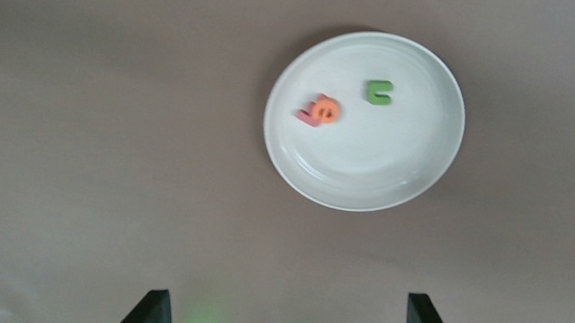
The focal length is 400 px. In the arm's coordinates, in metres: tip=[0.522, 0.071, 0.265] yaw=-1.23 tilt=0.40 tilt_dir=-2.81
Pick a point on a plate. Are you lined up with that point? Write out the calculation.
Plate: pixel (354, 151)
Where the gripper would land: (305, 82)
Gap right in the picture ≈ 0.051 m
Gap up in the picture ≈ -0.080 m
Picture right, in the arm's axes = (cos(yaw), sin(yaw)) = (cos(-1.23), sin(-1.23)) = (0.334, -0.942)
Picture up, in the arm's axes = (-sin(yaw), cos(yaw)) = (0.942, 0.334)
Move = gap right · picture right + gap up · picture up = 0.051 · (0.334, -0.942) + (-0.080) · (0.942, 0.334) = (-0.058, -0.075) m
New position = tip + move = (0.522, 0.071) + (-0.058, -0.075) = (0.464, -0.004) m
Distance to move = √((-0.058)² + (-0.075)²) = 0.095 m
Lined up (within 0.02 m)? 0.095 ≥ 0.02, so no
